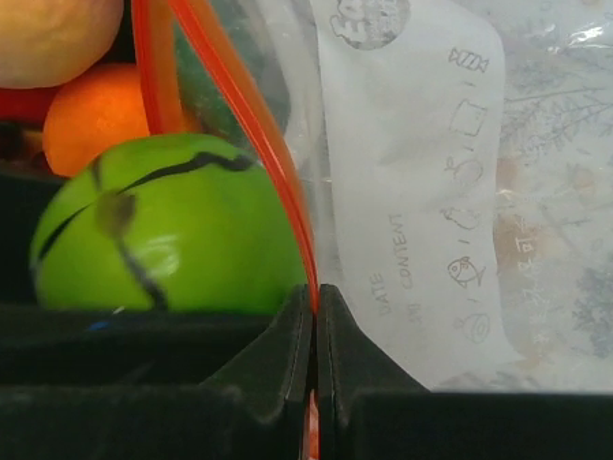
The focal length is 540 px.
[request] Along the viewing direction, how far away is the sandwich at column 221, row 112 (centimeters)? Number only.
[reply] No sandwich visible.
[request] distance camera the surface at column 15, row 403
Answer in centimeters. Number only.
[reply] 3.4
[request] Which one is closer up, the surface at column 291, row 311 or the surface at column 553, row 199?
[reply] surface at column 291, row 311
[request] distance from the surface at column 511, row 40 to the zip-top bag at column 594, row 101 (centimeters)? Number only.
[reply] 5.7
